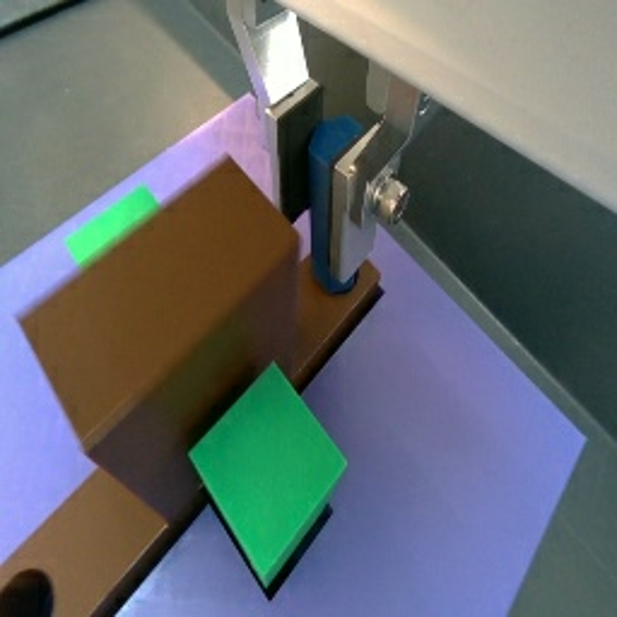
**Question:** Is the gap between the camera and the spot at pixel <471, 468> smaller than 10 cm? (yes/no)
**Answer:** no

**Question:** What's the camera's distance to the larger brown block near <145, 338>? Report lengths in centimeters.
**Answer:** Estimated at 8.2 cm.

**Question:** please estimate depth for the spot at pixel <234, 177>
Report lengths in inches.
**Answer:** That's 4.0 in.

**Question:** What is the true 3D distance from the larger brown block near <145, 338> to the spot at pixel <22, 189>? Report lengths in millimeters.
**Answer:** Somewhere around 254 mm.

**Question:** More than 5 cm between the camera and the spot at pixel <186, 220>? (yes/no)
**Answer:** yes

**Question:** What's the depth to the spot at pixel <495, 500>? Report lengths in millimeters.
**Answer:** It's roughly 151 mm from the lens.

